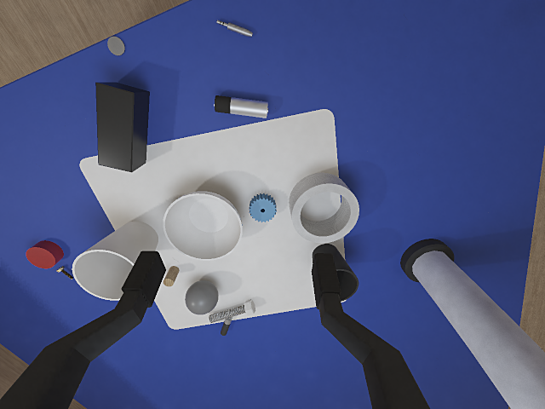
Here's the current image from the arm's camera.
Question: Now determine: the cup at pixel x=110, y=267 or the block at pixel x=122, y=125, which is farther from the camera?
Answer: the cup

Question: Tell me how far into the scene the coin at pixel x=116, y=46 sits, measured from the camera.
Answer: about 30.8 centimeters

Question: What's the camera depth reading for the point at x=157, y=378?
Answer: about 61.5 centimeters

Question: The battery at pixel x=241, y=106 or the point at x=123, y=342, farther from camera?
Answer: the point at x=123, y=342

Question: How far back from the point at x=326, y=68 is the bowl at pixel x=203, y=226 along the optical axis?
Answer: about 9.4 centimeters

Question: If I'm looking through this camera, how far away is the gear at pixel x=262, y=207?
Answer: about 39.3 centimeters

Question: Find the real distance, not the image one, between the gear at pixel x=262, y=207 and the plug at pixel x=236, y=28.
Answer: about 23.8 centimeters

